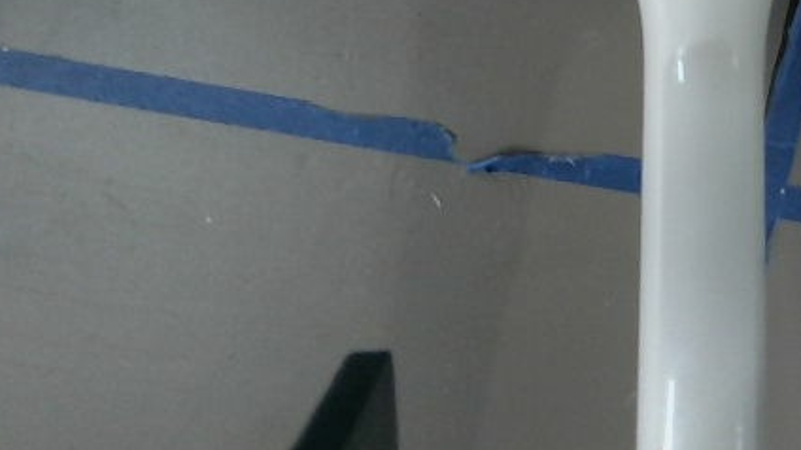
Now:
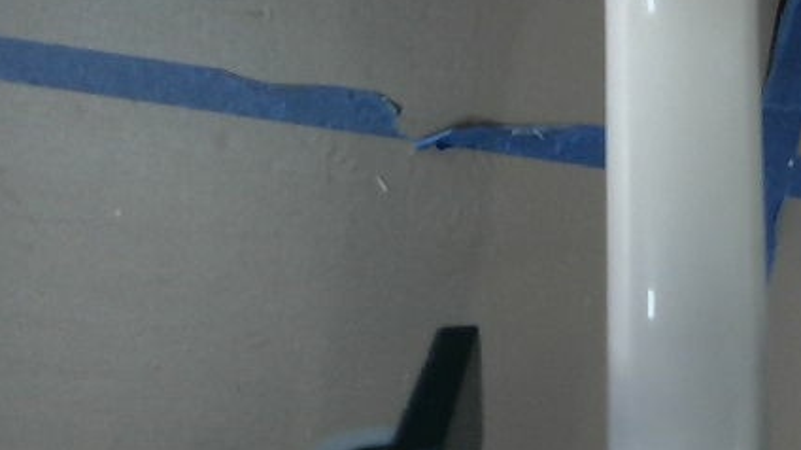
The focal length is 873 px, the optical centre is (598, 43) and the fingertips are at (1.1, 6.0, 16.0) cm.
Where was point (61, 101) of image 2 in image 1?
[166, 123]
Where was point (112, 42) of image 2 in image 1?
[213, 76]
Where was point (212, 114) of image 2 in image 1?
[295, 138]
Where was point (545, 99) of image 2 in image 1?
[577, 132]
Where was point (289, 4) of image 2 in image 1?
[366, 48]
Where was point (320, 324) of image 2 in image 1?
[377, 319]
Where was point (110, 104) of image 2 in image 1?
[208, 128]
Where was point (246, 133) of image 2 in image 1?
[323, 154]
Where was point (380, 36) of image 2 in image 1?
[441, 77]
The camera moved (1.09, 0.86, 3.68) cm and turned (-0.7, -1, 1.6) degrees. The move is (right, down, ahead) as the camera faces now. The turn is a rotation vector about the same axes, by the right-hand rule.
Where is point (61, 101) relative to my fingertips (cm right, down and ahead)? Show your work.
Match in image 1: (166, 123)
Lens distortion: small
Corrected for the turn = (166, 123) rotated by (0.7, 1, -1.6) degrees = (187, 123)
Disparity in x = 187 - 61 = 126 px
Pixels from centre = 187 - 598 = -411 px
Depth = (focal length × move right - pixels from centre × move ahead) / disparity = (873 × 1.09 - (-411) × 3.68) / 126 = (951.57 - (-1512.48)) / 126 = 2464.05 / 126 = 19.6 cm
Right of the camera = (x - centre x) × depth / focal length = (61 - 598) × 19.6 / 873 = -12.1 cm
Down from the camera = (y - centre y) × depth / focal length = (101 - 43) × 19.6 / 873 = 1.3 cm
From the fingertips = (right, down, depth) - fingertips = (-12.1, 1.3, 19.6) - (1.1, 6.0, 16.0) = (-13.2, -4.7, 3.6) cm
Between the fingers? no
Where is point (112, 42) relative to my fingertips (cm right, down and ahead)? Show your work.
Match in image 1: (213, 76)
Lens distortion: small
Corrected for the turn = (213, 76) rotated by (0.7, 1, -1.6) degrees = (232, 76)
Disparity in x = 232 - 112 = 120 px
Pixels from centre = 232 - 598 = -366 px
Depth = (focal length × move right - pixels from centre × move ahead) / disparity = (873 × 1.09 - (-366) × 3.68) / 120 = (951.57 - (-1346.88)) / 120 = 2298.45 / 120 = 19.2 cm
Right of the camera = (x - centre x) × depth / focal length = (112 - 598) × 19.2 / 873 = -10.7 cm
Down from the camera = (y - centre y) × depth / focal length = (42 - 43) × 19.2 / 873 = 0.0 cm
From the fingertips = (right, down, depth) - fingertips = (-10.7, 0.0, 19.2) - (1.1, 6.0, 16.0) = (-11.8, -6.0, 3.2) cm
Between the fingers? no
